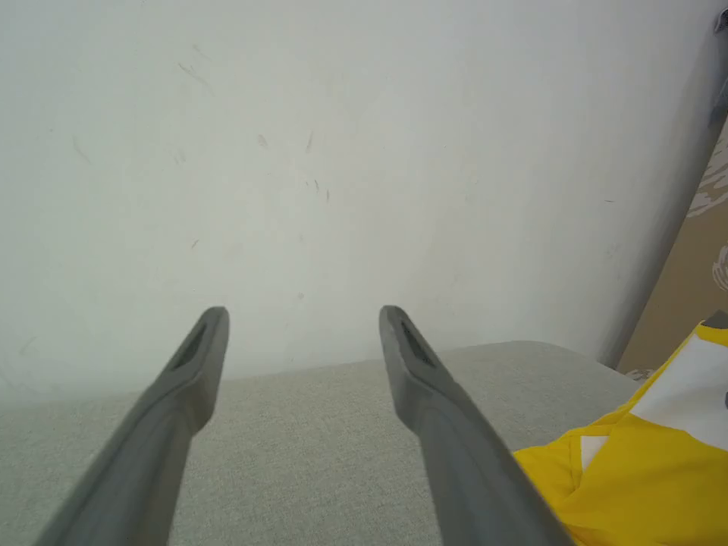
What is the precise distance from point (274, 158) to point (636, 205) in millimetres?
827

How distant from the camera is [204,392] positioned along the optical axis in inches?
2.96

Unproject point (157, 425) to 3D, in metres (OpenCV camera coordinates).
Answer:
(-0.037, 0.027, 0.061)

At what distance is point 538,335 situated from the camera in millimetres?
871

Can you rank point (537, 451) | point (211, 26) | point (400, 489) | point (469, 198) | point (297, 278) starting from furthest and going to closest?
point (469, 198), point (297, 278), point (211, 26), point (537, 451), point (400, 489)

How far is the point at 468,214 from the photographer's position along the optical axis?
0.654 meters

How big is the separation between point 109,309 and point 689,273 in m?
1.179

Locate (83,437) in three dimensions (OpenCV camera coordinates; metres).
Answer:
(-0.227, 0.133, 0.265)

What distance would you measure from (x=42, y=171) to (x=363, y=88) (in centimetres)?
38.8

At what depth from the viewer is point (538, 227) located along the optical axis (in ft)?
2.455

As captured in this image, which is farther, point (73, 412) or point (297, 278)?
point (297, 278)

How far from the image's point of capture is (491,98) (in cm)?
59.4

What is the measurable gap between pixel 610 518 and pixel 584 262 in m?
0.700

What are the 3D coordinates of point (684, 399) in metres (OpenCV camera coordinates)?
(0.231, 0.092, 0.282)

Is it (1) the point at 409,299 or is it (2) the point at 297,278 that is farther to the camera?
(1) the point at 409,299

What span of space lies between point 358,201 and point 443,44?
0.238m

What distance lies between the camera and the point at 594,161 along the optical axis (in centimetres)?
76.0

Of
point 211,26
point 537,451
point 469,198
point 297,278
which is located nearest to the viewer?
point 537,451

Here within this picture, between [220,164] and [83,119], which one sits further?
[220,164]

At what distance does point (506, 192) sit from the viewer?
2.222 feet

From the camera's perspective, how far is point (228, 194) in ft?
1.483

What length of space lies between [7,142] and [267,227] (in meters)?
0.290

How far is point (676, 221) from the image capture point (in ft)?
3.264
